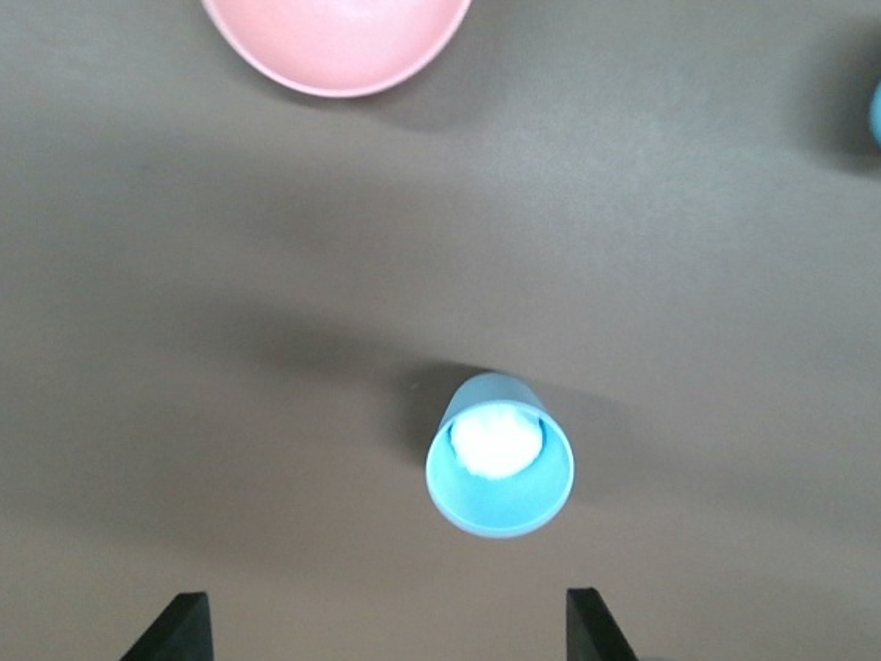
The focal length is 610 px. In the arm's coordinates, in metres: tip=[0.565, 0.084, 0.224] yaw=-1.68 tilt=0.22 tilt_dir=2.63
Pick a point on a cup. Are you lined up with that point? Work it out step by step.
Cup: pixel (497, 455)
Going straight down, the gripper lands at: (440, 358)
Gap right in the picture ~ 0.036 m
Gap up in the picture ~ -0.054 m
Picture right, in the arm's axes = (cos(yaw), sin(yaw)) = (cos(-1.68), sin(-1.68)) = (-0.109, -0.994)
Picture up, in the arm's axes = (-sin(yaw), cos(yaw)) = (0.994, -0.109)
Move = gap right * picture right + gap up * picture up = 0.036 * (-0.109, -0.994) + (-0.054) * (0.994, -0.109) = (-0.058, -0.030) m
Goal = tip + move = (0.565, 0.084) + (-0.058, -0.030) = (0.507, 0.054) m
Length of the move = sqrt((-0.058)**2 + (-0.030)**2) = 0.065 m
Lined up (within 0.02 m)? 0.065 >= 0.02, so no
